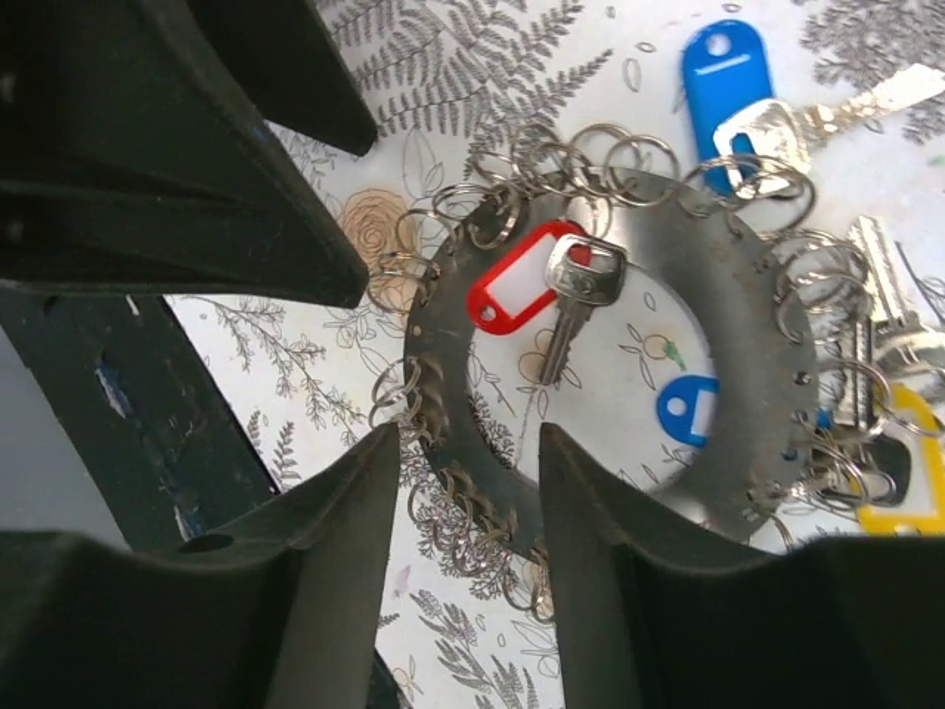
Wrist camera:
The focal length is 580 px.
Operator: Reading the picture as a north-up map, is the blue key tag at (x=677, y=402) further south than the yellow tag at (x=880, y=520)?
Robot: No
Operator: Which of the image's two halves, right or left, should you print if you want the blue key tag at (x=677, y=402) in the print?
Robot: Right
Operator: From the camera's view, the space between the blue key tag at (x=677, y=402) and the yellow tag at (x=880, y=520) lies on which side of the yellow tag at (x=880, y=520), left or right?
Robot: Left
Operator: When the red tag at (x=510, y=294) is spotted before the yellow tag at (x=880, y=520) during a straight side-to-side glance across the photo, toward which side, right or left, is the glance moving?
Robot: Right
Operator: If the photo were rotated 90 degrees clockwise, which would be further right: the yellow tag at (x=880, y=520) or the blue key tag at (x=677, y=402)?
Robot: The blue key tag
